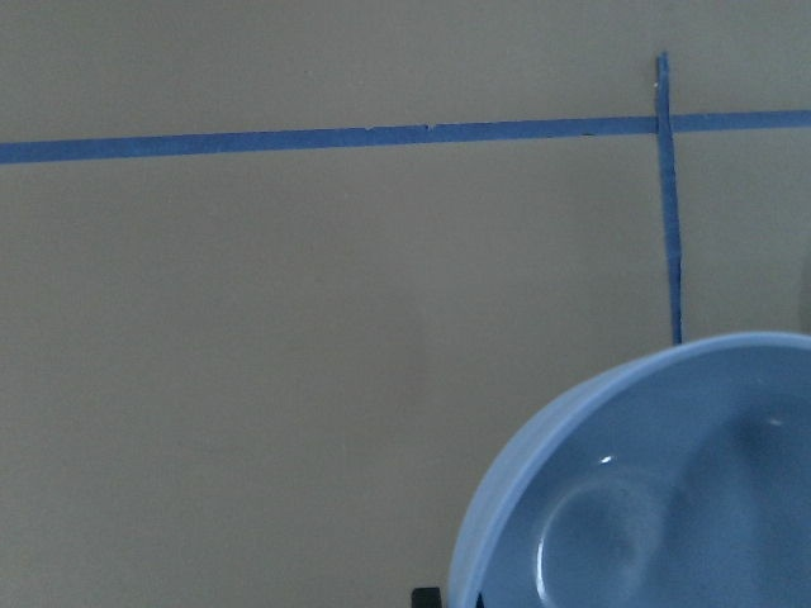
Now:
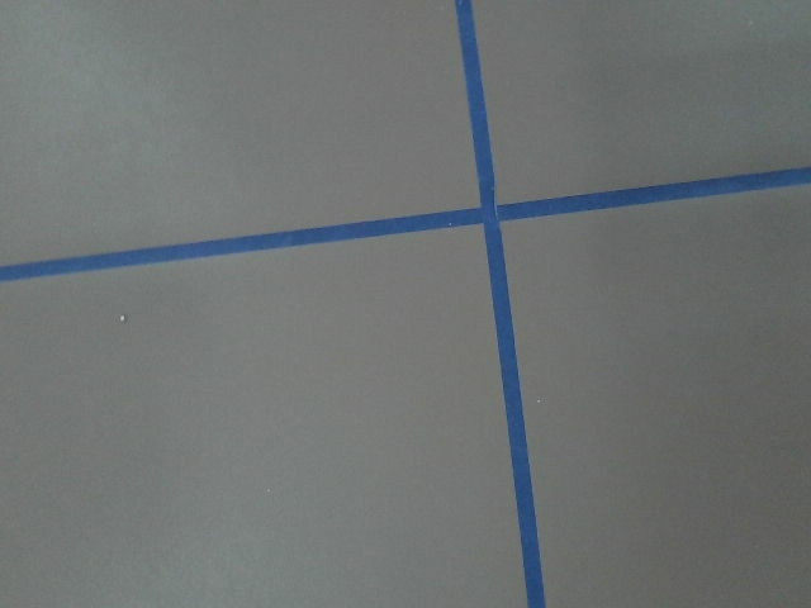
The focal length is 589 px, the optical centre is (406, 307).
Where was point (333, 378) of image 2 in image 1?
out of view
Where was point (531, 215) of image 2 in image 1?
out of view
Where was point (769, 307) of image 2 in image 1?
[186, 295]
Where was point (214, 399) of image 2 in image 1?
out of view
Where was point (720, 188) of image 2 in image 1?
[134, 153]
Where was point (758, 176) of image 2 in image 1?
[180, 142]
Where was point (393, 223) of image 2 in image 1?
out of view
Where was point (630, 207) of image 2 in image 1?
[20, 169]
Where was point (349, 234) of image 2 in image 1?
out of view
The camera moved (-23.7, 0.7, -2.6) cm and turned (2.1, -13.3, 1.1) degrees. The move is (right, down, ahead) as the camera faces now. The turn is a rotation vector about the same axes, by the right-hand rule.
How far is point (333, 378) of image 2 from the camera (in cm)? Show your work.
Match in image 1: out of view, so can't triangulate
Estimated depth ≈ 33.9 cm
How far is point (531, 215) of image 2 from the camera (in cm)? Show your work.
Match in image 1: out of view, so can't triangulate
Estimated depth ≈ 33.5 cm
